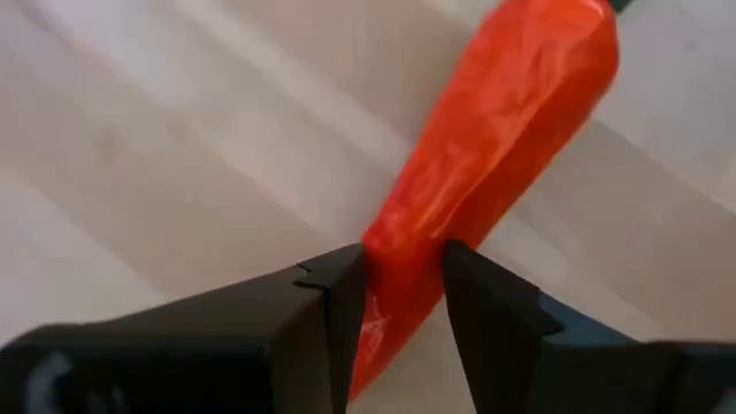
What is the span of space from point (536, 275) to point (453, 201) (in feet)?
0.15

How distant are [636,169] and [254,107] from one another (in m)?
0.12

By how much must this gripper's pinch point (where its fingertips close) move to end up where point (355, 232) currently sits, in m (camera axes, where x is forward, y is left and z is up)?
(0.008, 0.014, 0.010)

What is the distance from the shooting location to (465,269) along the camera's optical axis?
9.1 centimetres

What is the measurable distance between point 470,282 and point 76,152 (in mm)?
127

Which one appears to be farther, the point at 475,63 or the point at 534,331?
the point at 475,63

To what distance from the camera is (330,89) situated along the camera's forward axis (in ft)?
0.40

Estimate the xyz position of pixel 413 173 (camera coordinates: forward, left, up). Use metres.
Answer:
(0.099, -0.012, 0.009)

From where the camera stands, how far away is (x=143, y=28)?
0.404 feet

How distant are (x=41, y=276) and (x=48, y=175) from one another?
0.03 metres

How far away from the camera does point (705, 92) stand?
0.401 feet

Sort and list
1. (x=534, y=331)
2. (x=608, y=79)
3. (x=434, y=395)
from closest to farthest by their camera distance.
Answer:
1. (x=534, y=331)
2. (x=608, y=79)
3. (x=434, y=395)

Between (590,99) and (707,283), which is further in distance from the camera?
(707,283)

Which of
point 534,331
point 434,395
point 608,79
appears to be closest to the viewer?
point 534,331

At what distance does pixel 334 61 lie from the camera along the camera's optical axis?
12.2cm

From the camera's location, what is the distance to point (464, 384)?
0.371 ft

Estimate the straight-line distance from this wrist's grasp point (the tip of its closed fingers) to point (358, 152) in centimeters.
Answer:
4.0

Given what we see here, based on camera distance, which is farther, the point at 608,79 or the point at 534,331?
the point at 608,79

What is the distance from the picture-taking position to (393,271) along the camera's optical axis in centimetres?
9.8

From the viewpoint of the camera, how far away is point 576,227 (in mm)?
118

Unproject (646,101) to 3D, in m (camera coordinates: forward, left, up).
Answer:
(0.122, -0.092, 0.035)

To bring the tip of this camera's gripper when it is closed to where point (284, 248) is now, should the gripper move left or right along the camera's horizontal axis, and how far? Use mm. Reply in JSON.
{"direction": "left", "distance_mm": 37}

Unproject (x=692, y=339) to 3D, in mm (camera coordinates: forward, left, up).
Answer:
(114, -100, -41)

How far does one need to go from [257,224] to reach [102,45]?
3.13 inches

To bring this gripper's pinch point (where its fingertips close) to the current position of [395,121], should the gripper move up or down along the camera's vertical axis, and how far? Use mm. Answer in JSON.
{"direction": "up", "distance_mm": 46}

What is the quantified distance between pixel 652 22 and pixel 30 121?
208mm

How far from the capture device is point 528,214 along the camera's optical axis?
0.387ft
